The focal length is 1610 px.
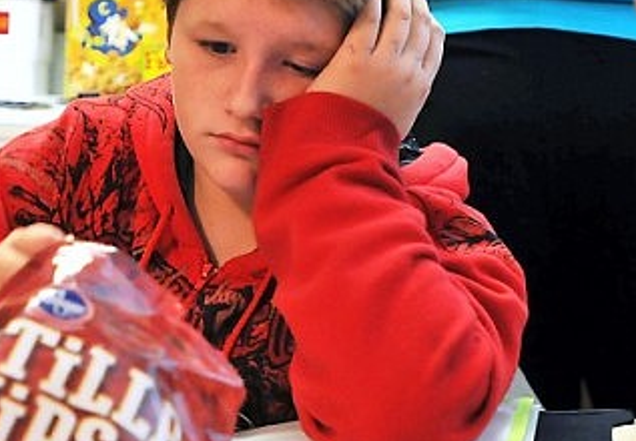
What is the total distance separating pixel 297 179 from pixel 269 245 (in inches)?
2.3

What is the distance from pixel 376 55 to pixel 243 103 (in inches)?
4.5

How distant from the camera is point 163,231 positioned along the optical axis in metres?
1.40

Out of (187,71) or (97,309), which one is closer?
(97,309)

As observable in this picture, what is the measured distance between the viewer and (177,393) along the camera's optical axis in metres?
0.75

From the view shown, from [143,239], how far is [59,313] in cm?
66

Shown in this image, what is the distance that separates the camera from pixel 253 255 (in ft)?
4.50

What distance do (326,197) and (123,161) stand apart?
25 centimetres

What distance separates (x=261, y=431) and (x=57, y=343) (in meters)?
0.60

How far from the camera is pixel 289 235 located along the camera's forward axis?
1.27 meters

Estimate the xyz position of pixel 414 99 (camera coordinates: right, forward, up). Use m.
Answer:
(0.08, 1.35, 0.10)

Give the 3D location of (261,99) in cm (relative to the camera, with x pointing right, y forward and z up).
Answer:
(-5, 129, 10)

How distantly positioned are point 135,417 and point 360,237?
0.55 metres

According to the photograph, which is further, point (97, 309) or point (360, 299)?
point (360, 299)

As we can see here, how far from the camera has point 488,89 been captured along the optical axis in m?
1.70

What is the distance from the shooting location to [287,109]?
1.29m

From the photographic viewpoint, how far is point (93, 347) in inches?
28.7

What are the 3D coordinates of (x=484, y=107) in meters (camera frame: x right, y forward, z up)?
(0.17, 1.70, 0.12)

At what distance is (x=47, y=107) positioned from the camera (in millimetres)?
2926

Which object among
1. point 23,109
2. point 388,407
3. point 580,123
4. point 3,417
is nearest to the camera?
point 3,417

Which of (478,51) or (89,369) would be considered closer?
(89,369)

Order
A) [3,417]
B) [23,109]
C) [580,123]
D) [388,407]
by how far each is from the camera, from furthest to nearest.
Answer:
[23,109], [580,123], [388,407], [3,417]

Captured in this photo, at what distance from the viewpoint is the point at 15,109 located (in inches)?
114
